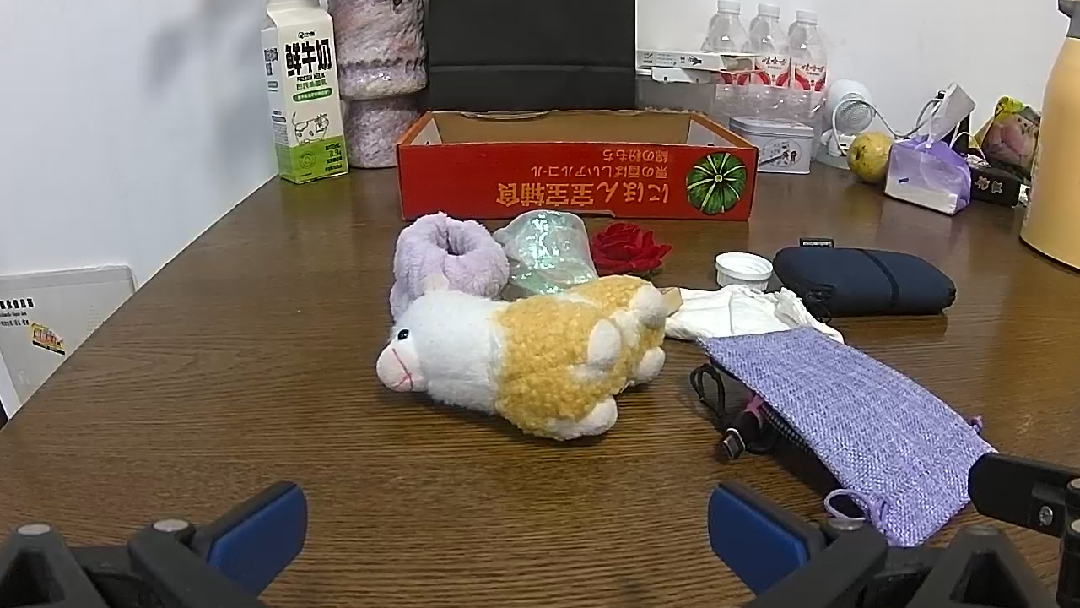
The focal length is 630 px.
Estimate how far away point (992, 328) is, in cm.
36.6
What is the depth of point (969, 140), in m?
0.825
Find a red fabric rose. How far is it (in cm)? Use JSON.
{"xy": [621, 251], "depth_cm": 41.2}
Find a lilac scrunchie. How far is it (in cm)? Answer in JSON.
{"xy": [467, 242], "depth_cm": 37.4}
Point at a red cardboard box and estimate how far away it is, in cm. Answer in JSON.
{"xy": [588, 163], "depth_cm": 53.7}
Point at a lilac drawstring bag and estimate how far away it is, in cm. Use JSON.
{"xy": [893, 445], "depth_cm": 23.3}
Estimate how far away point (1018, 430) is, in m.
0.262
